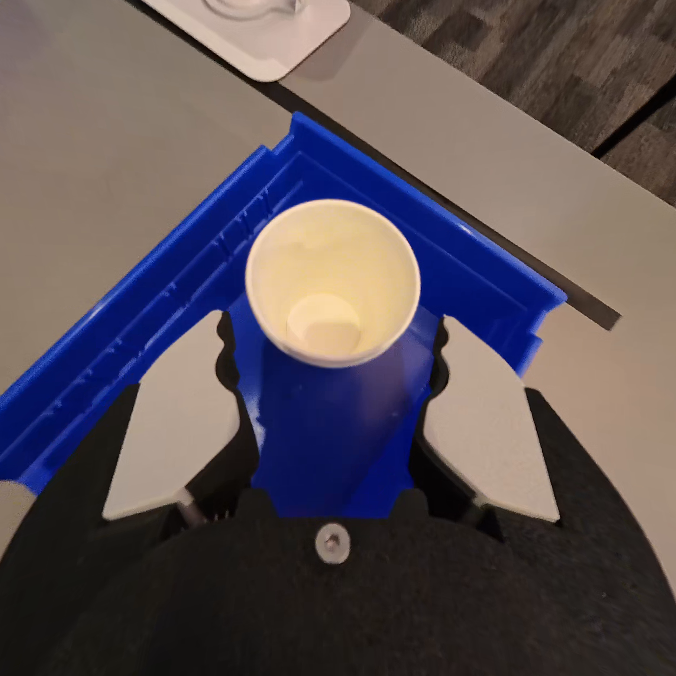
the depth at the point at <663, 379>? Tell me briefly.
Looks like 290 millimeters.
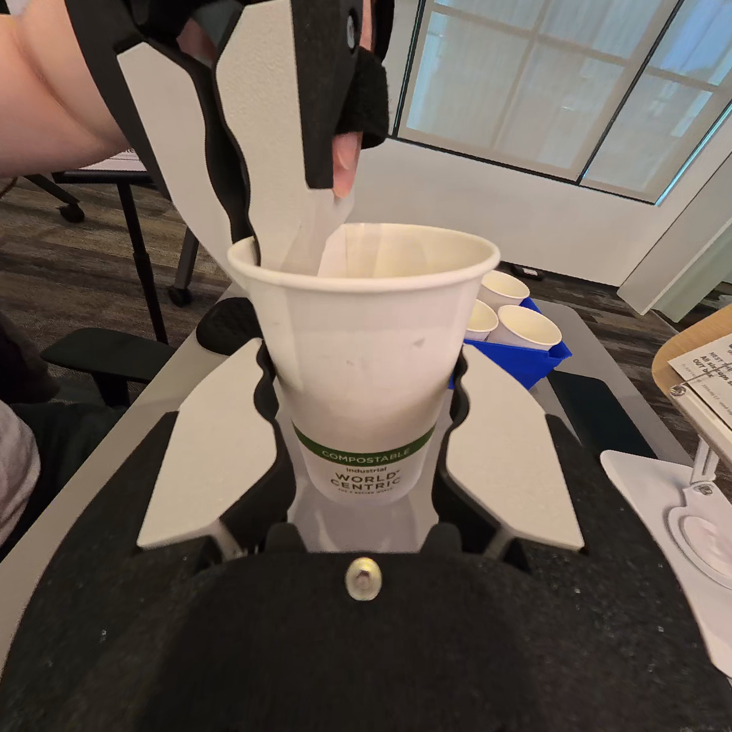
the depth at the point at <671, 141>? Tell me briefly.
Looks like 2301 millimeters.
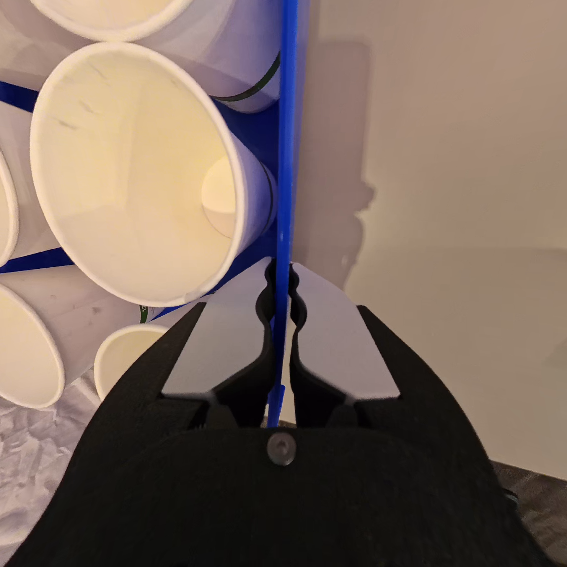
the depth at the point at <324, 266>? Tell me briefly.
Looks like 255 millimeters.
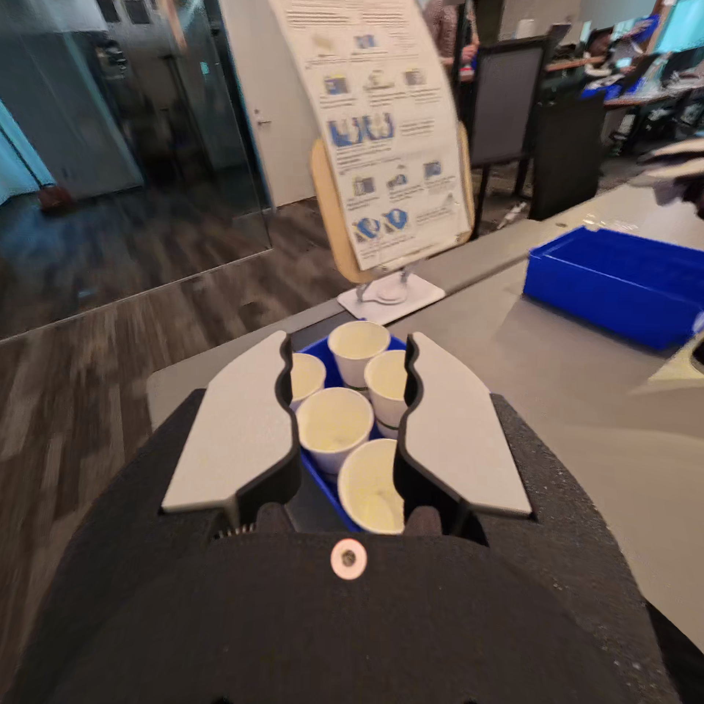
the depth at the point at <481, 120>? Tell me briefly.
Looks like 949 millimeters.
